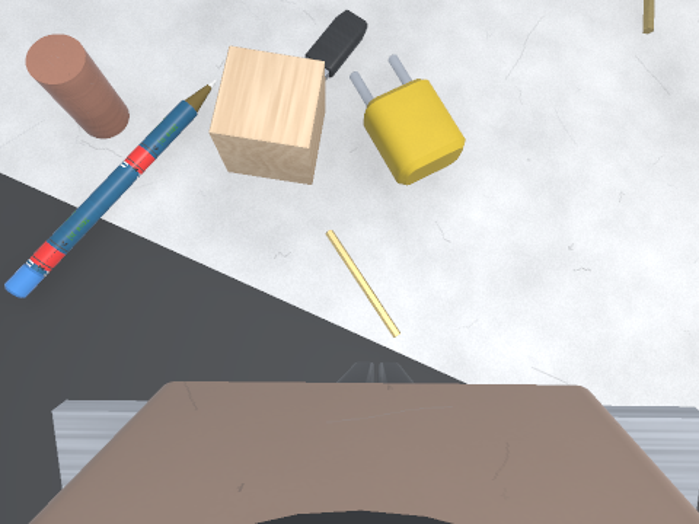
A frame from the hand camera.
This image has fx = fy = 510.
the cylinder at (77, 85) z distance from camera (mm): 184
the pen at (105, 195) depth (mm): 205
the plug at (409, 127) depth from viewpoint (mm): 202
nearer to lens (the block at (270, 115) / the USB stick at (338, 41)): block
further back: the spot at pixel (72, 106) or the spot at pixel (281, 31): spot at pixel (281, 31)
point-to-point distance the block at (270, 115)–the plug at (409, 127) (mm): 55
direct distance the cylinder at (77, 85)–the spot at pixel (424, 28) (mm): 149
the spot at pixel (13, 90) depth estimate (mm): 223
